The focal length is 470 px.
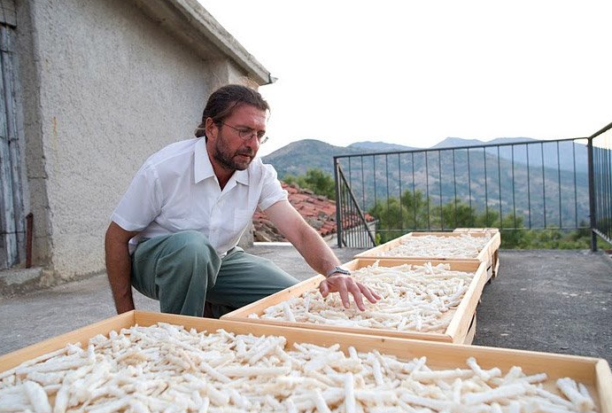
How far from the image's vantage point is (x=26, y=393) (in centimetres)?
101

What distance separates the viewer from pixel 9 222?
3.49m

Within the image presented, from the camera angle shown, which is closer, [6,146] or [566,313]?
[566,313]

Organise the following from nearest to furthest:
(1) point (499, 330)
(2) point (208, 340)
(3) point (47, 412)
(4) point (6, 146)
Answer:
1. (3) point (47, 412)
2. (2) point (208, 340)
3. (1) point (499, 330)
4. (4) point (6, 146)

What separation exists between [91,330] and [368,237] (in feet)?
23.2

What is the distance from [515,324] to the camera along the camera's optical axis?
251 cm

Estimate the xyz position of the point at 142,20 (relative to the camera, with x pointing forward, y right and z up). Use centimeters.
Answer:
(468, -164, 186)

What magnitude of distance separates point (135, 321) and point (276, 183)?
93 cm

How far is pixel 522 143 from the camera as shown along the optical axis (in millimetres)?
5463

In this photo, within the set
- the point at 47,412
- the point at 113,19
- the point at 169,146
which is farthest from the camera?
the point at 113,19

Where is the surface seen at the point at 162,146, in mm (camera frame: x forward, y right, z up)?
(4853, -1495, 623)

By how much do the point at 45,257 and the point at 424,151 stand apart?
438 centimetres

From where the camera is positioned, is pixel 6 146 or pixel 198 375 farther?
pixel 6 146

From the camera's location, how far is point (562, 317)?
2.57 metres

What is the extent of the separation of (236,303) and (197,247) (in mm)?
530

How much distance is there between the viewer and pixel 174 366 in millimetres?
1151

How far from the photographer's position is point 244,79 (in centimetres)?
600

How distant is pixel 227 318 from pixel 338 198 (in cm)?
488

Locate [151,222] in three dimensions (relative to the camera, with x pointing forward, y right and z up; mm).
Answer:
(2011, -665, -71)

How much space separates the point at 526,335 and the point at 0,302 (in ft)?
10.7

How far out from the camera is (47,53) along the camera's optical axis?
3597mm

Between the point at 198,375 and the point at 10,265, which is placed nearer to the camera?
the point at 198,375
